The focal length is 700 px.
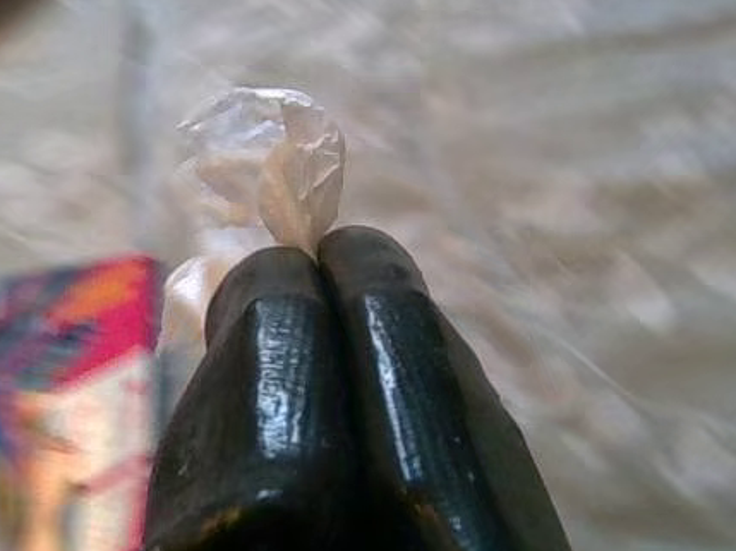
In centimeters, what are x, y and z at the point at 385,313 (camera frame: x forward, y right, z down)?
(7.0, 0.2, 0.4)

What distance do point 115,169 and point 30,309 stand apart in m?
0.097

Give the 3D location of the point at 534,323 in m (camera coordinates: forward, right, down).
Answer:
(0.272, 0.063, 0.018)

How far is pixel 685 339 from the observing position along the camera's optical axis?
0.861 ft

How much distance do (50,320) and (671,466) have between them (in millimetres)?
238

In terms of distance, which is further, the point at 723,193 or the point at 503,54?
the point at 503,54

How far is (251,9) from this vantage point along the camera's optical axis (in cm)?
42.8

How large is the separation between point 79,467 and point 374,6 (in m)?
0.312

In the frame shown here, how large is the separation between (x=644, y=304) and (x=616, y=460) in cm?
6.6

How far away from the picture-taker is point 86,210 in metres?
0.329

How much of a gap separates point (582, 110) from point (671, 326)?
0.414 feet

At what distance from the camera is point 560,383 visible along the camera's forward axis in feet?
0.840

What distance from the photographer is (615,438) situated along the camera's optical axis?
242mm

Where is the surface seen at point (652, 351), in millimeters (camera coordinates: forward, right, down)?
(261, 103, 27)

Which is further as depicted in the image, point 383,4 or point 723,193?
point 383,4

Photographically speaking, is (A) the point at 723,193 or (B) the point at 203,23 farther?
(B) the point at 203,23

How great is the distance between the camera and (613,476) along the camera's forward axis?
23.5 centimetres

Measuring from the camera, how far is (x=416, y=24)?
40.1 centimetres

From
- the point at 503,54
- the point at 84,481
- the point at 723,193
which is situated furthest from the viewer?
the point at 503,54

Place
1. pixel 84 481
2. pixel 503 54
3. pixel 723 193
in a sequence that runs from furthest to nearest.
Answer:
pixel 503 54
pixel 723 193
pixel 84 481

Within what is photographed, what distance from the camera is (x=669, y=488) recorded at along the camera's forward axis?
0.231m

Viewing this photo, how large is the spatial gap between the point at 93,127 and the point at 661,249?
0.292 metres

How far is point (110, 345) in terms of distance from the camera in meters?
0.268
